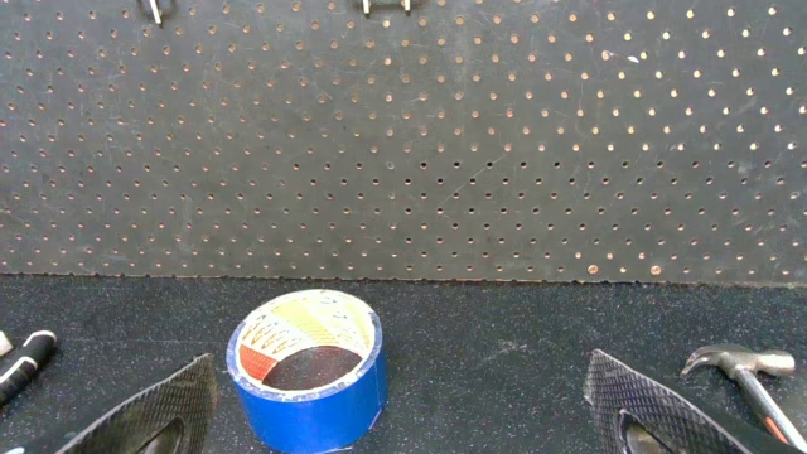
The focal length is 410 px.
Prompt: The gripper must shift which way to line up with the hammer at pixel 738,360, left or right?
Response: right

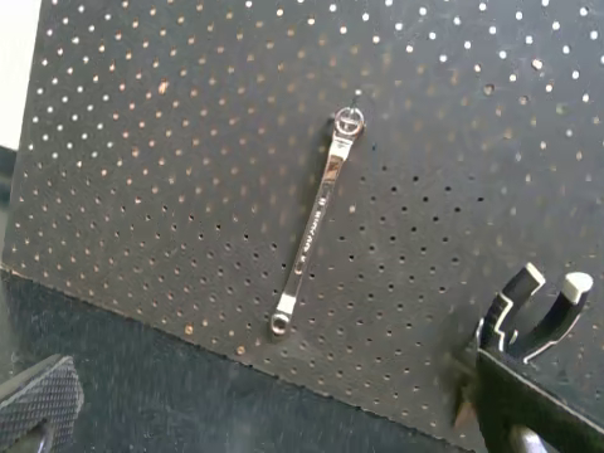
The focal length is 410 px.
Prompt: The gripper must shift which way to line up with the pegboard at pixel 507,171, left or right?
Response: right

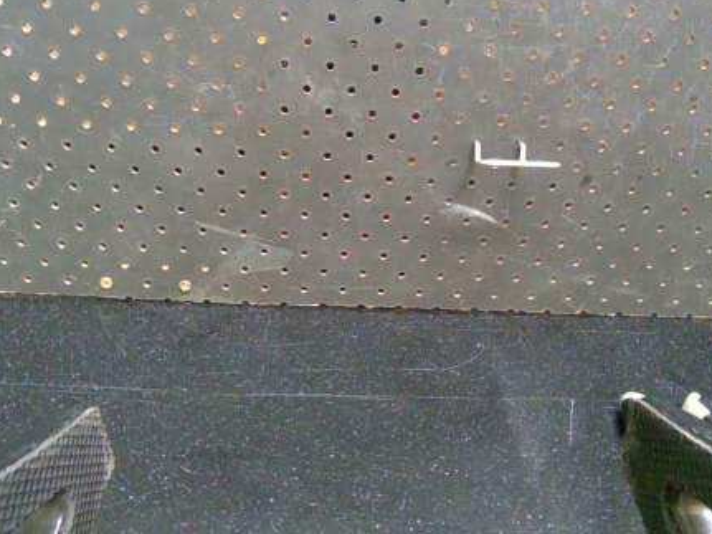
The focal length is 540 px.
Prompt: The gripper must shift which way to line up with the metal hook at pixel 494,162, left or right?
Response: right

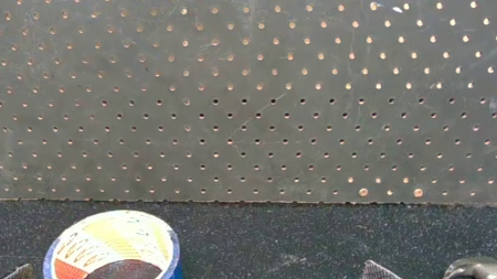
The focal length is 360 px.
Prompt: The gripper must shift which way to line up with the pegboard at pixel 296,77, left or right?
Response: right

